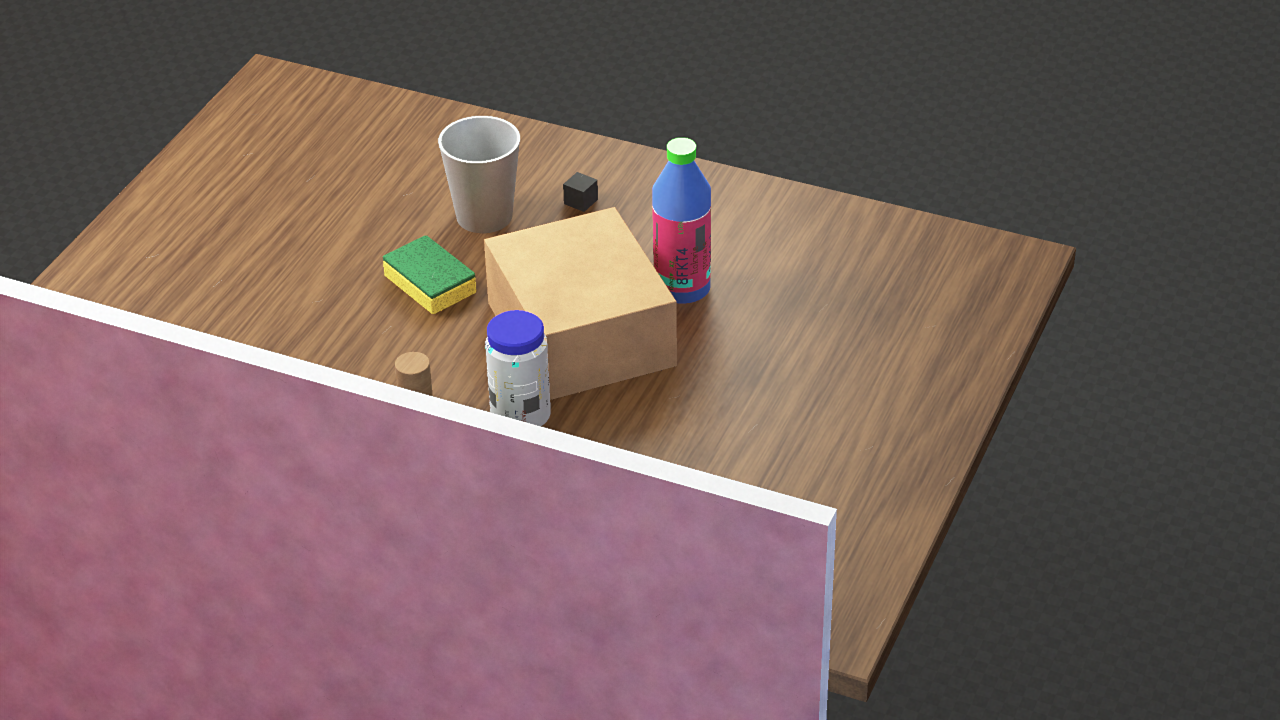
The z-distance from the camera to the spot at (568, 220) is 8.7 feet.
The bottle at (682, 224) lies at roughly 8.6 feet from the camera.
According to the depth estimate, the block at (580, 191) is 9.2 feet from the camera.
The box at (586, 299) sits 8.4 feet from the camera.
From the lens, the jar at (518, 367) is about 8.1 feet away.
